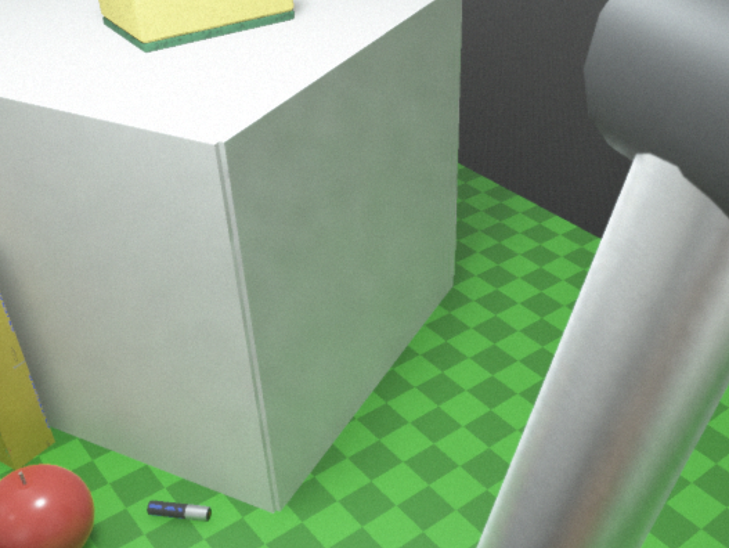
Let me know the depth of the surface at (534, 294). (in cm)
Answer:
81.6 centimetres.
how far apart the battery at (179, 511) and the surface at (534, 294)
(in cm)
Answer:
39.4 centimetres.
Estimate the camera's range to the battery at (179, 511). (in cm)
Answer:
60.1 centimetres.
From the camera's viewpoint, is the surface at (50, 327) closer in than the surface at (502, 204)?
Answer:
Yep.
